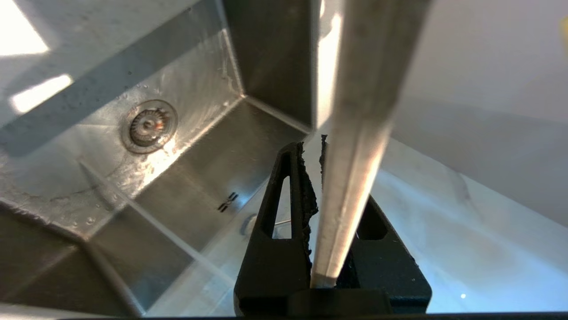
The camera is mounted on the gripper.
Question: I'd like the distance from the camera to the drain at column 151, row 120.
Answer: Maybe 549 millimeters.

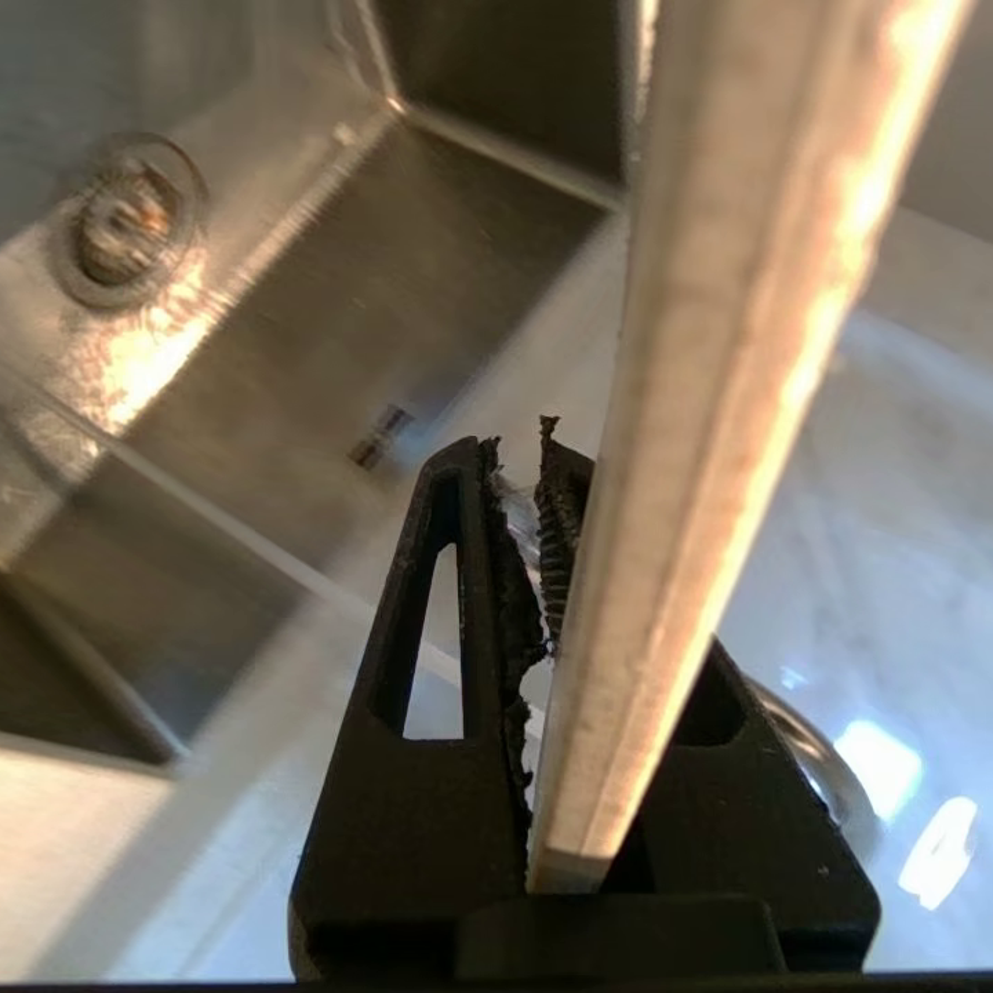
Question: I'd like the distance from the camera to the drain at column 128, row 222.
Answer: Maybe 565 millimeters.

